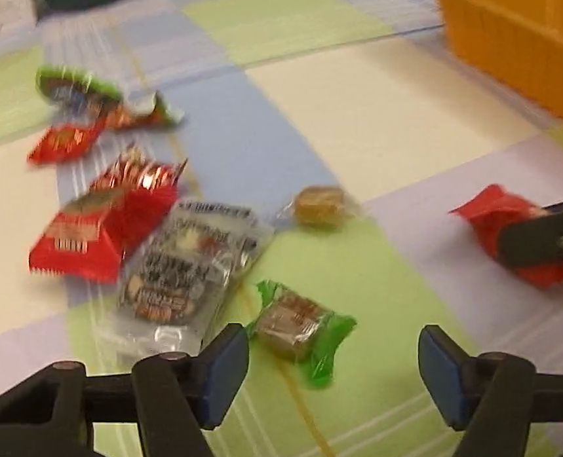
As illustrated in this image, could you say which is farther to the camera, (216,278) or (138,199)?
(138,199)

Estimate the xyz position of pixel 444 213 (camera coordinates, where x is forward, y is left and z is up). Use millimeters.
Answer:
(237, -81, 8)

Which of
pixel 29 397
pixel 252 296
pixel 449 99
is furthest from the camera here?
pixel 449 99

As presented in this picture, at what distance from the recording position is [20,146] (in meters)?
0.30

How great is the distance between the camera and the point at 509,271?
206mm

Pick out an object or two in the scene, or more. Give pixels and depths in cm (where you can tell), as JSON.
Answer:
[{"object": "red packet", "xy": [92, 233], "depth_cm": 19.3}, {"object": "clear packet", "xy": [189, 272]}, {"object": "brown candy", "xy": [316, 204], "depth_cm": 22.3}, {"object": "green-wrapped candy", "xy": [297, 323], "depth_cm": 17.7}]

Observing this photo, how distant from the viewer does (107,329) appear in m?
0.18

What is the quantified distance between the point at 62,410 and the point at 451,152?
9.94 inches

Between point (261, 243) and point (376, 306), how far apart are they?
0.191ft

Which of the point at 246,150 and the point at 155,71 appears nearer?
the point at 246,150

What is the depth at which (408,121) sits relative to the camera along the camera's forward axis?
0.980 feet

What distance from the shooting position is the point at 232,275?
196mm

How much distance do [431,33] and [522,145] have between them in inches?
6.97

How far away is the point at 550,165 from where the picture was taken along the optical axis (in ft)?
0.85

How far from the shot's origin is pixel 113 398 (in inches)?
3.59

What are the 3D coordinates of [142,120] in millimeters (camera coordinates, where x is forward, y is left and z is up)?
(296, 89, 68)

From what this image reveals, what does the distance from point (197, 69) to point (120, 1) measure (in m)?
0.24

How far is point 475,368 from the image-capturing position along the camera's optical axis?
96mm
